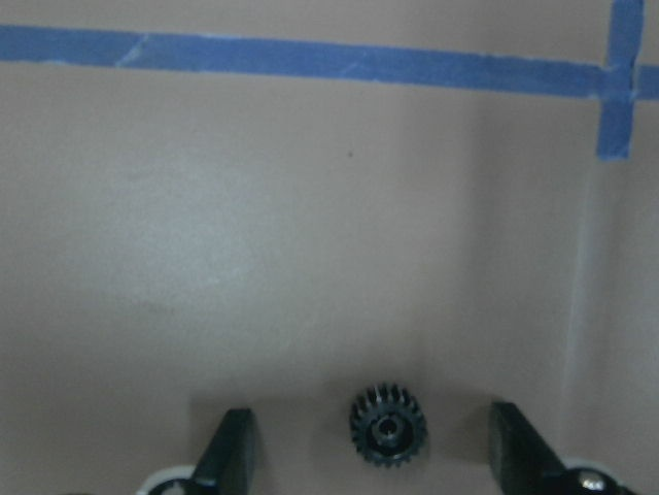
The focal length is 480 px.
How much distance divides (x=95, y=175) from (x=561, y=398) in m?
0.15

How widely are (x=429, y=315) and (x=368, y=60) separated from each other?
0.08 meters

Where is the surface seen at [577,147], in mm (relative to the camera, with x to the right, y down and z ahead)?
(72, -30, 140)

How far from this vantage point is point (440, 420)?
5.77 inches

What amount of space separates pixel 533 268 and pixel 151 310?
11.5 cm

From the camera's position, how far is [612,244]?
0.14 meters

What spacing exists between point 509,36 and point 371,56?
0.131 ft

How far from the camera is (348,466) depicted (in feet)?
0.48

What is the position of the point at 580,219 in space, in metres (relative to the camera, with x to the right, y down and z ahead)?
(0.074, -0.009, 0.142)

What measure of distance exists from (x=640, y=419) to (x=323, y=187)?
122 millimetres

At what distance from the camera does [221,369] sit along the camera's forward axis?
144mm

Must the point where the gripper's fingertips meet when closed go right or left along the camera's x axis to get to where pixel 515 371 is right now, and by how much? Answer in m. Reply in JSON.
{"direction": "right", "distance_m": 0.043}

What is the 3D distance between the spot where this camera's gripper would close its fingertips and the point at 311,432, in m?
0.02

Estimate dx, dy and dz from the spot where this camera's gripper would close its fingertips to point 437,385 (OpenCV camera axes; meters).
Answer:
(0.019, -0.016, -0.015)

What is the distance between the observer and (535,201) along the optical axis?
0.14 meters

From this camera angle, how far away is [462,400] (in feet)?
0.48

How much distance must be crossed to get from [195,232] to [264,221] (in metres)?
0.02

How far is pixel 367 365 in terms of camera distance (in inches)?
5.69

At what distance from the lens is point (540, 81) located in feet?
0.45

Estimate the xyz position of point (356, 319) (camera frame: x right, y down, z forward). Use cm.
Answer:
(0.7, 2.1, 14.3)

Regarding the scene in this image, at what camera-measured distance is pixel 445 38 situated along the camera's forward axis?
0.448ft
